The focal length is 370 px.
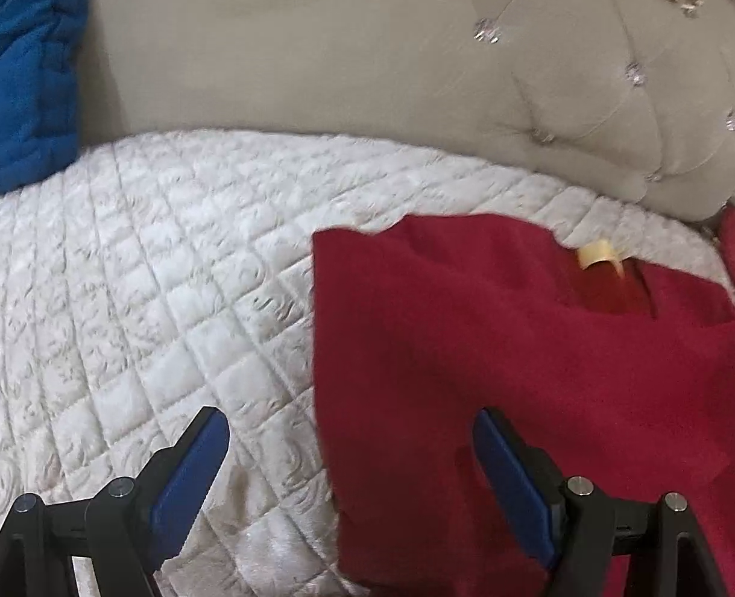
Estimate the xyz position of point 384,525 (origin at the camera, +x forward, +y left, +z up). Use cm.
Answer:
(12.0, -0.7, -8.5)

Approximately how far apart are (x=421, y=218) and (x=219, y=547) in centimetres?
20.3

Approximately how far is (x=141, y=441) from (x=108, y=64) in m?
0.443

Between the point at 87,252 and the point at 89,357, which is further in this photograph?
the point at 87,252

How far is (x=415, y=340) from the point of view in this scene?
0.156 metres

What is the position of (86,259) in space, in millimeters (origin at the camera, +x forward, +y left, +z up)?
(208, 200, 30)

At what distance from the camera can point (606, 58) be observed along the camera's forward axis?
0.791 ft

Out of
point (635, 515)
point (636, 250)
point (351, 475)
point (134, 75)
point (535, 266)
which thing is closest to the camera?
point (635, 515)

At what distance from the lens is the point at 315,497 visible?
13.7 cm

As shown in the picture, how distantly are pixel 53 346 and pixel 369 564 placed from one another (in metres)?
0.210

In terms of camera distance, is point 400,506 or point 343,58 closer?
point 400,506

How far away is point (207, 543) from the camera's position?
0.117 m

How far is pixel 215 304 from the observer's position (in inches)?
7.71

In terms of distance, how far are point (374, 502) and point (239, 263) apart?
158 mm

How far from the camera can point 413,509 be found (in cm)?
12.0

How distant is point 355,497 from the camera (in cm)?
12.8

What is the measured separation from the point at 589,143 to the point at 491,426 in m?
0.347

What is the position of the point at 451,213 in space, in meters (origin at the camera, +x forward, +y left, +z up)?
(0.266, -0.063, 0.064)

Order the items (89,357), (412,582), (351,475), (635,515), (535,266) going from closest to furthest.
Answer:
(635,515) → (412,582) → (351,475) → (89,357) → (535,266)

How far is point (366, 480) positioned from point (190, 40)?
425 millimetres

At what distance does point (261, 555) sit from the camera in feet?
0.386

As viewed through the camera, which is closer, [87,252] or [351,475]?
[351,475]

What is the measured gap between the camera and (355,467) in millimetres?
133
